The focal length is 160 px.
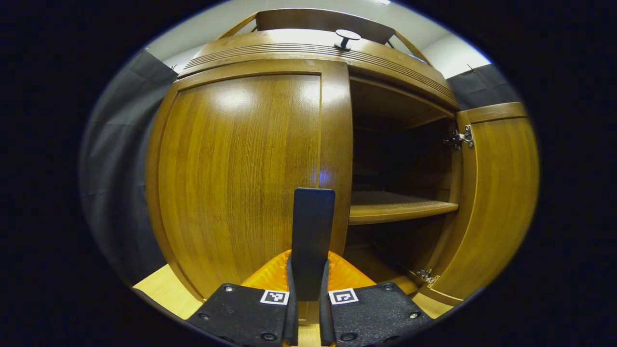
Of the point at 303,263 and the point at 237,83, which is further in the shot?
the point at 237,83

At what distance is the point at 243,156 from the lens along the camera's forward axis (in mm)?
151

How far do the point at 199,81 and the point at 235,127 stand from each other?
128mm

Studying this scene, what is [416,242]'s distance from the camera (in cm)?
32.3

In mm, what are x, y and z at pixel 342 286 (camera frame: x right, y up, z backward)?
(23, -81, -74)

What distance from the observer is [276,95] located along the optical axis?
0.494 ft

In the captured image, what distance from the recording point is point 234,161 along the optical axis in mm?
151

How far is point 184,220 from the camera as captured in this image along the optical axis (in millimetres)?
146

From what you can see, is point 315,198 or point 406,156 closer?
point 315,198

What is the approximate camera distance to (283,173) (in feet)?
0.504

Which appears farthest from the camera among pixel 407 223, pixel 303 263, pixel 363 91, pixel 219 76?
pixel 407 223

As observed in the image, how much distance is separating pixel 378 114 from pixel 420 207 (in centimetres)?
26.9

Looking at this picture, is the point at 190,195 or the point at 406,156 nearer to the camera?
the point at 190,195

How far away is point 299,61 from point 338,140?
13.3 cm

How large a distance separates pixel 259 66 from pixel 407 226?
56.1cm

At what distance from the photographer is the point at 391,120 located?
355 millimetres

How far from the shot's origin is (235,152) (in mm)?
150

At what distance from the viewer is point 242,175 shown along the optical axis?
0.495ft

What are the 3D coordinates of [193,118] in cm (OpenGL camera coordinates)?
(-14.7, 8.4, -14.7)

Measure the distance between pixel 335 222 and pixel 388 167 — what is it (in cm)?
47.9

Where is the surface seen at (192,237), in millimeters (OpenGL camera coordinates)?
(-150, -91, -146)

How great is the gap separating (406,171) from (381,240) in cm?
33.6

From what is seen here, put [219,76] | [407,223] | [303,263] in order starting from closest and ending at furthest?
[303,263] < [219,76] < [407,223]
